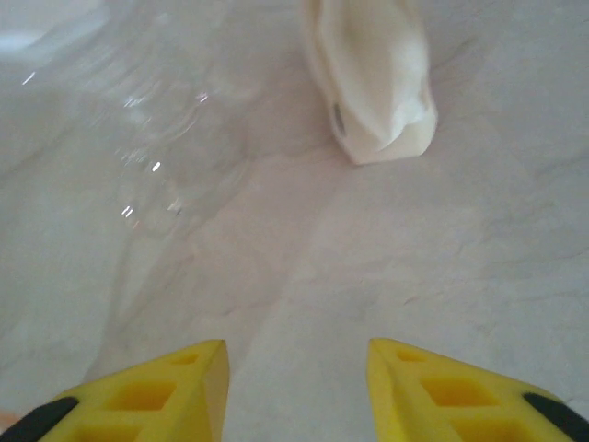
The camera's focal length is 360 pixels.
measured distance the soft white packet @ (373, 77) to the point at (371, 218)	4.1 inches
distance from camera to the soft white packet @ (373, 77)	8.6 inches
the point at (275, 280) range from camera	11.1 inches
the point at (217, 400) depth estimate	3.3 inches
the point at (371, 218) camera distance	11.0 inches
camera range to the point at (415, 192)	11.0 inches
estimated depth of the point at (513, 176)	10.6 inches
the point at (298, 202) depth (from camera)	11.5 inches
